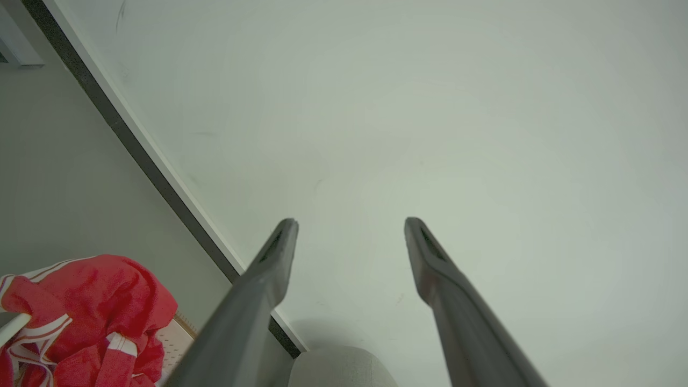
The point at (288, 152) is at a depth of 592 mm.
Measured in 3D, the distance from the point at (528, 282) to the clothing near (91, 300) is 958 mm.
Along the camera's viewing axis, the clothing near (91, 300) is 314 mm out.
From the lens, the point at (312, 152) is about 591 mm away.
